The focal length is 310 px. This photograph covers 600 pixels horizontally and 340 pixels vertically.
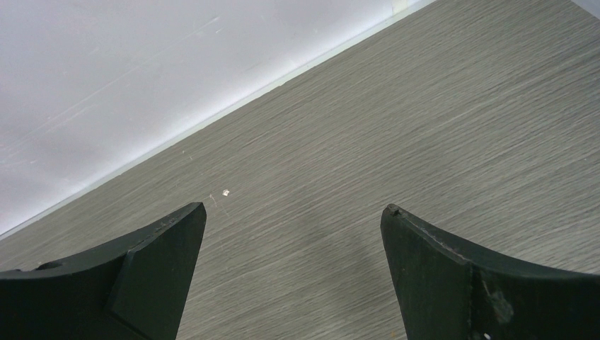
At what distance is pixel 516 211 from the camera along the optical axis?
9.25 inches

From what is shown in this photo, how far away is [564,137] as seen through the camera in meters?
0.244

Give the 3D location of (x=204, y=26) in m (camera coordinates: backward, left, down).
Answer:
(-0.317, 0.096, -0.154)

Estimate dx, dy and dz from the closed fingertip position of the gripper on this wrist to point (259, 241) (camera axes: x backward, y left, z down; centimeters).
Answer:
(-15.2, 3.3, 4.8)

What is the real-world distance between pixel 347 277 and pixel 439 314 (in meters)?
0.175

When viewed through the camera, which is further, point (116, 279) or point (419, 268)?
point (419, 268)

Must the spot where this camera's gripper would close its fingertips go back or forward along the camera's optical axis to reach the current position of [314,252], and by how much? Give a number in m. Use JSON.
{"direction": "forward", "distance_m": 0.129}

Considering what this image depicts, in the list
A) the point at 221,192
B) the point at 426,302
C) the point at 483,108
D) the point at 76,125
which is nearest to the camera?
the point at 426,302

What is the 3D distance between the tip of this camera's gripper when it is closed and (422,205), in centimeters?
15.8

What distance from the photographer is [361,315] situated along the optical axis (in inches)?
9.57

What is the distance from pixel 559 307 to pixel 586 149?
0.861ft

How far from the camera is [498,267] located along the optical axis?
0.071 m

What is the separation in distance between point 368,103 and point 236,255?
0.207 metres

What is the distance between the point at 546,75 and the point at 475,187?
0.125 metres

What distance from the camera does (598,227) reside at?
21.4 centimetres

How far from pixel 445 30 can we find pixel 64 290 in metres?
0.380

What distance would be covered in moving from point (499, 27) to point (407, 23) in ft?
0.305

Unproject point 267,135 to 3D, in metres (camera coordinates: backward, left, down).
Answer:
(-0.353, 0.033, -0.044)

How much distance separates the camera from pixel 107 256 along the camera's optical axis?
83mm

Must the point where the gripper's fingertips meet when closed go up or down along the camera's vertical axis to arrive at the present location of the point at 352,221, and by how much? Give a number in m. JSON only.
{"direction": "down", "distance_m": 0.025}

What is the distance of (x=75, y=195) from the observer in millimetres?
443

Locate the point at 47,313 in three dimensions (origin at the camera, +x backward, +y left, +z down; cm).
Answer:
(-5.7, 4.7, 2.6)

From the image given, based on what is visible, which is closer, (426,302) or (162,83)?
(426,302)

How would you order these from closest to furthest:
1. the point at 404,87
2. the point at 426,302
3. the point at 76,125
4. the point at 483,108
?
the point at 426,302
the point at 483,108
the point at 404,87
the point at 76,125

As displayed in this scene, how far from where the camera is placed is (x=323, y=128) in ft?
1.084

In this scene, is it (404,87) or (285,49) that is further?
(285,49)

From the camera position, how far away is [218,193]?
0.343 meters
